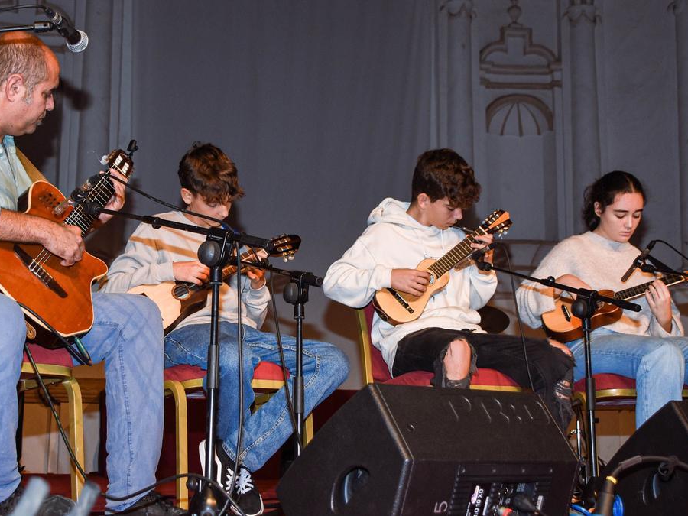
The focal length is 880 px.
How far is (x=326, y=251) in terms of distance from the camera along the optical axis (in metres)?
5.24

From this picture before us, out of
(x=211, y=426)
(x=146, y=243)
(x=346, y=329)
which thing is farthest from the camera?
(x=346, y=329)

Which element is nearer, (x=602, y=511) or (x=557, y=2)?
(x=602, y=511)

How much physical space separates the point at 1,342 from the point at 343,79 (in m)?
3.67

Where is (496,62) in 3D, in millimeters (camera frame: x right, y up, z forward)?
(1025, 1317, 5973)

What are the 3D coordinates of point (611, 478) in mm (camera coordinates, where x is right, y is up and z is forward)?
(546, -451, 1819)

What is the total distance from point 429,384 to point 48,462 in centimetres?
241

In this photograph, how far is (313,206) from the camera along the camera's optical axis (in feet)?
17.3

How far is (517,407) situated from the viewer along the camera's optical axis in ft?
7.39

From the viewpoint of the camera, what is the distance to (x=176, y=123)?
16.6 feet

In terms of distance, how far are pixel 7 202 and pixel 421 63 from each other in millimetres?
3619

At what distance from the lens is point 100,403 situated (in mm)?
4545

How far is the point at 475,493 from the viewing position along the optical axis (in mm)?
2007

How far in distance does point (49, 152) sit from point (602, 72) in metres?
3.58

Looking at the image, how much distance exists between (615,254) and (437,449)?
2.37 metres

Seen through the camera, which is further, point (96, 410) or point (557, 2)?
point (557, 2)

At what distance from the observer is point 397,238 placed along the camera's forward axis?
11.9ft

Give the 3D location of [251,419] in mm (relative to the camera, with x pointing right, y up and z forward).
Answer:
(-329, -576, 3137)

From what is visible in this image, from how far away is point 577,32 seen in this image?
5.91 m

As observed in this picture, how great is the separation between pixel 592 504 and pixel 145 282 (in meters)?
1.69

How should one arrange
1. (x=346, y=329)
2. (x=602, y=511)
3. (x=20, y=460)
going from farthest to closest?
(x=346, y=329) > (x=20, y=460) > (x=602, y=511)

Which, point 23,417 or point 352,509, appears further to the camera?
point 23,417

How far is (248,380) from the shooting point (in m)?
3.02
